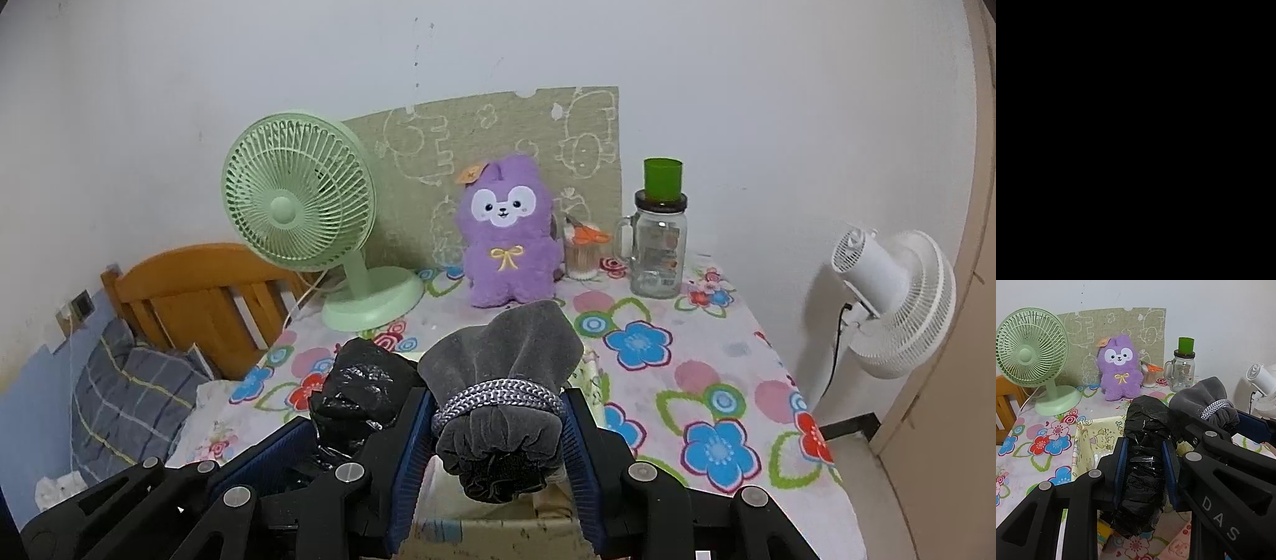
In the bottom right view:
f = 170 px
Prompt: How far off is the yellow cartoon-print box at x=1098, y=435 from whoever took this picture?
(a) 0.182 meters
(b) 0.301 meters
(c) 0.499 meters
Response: b

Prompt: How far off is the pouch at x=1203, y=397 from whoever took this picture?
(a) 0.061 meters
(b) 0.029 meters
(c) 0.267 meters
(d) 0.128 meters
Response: d

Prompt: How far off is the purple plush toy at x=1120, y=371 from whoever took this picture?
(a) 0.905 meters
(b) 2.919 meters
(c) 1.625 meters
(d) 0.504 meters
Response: d

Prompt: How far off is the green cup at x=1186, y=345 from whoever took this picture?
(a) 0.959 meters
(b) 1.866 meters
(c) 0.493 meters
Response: c

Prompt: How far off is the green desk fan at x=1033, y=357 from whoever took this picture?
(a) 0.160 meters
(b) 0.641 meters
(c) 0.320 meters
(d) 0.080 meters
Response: c

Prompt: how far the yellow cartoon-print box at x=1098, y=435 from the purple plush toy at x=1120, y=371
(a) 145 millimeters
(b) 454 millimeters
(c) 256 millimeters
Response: c

